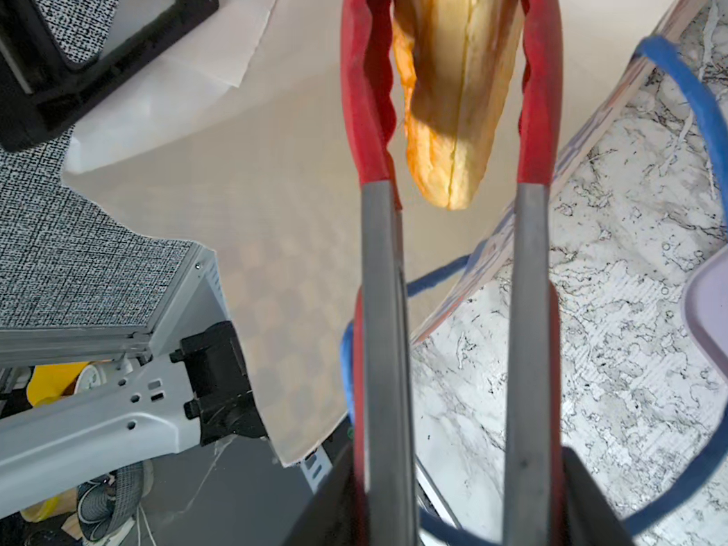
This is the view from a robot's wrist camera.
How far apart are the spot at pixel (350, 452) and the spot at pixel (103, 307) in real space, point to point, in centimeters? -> Best guess: 75.9 cm.
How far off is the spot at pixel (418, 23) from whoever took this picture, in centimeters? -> I'd estimate 11.0 cm.
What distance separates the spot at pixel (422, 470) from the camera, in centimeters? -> The camera is 45.5 cm from the spot at pixel (422, 470).
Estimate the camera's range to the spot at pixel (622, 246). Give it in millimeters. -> It's 333 mm away.
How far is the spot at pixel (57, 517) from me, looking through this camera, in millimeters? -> 841 mm or so.
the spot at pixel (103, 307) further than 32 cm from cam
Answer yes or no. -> Yes
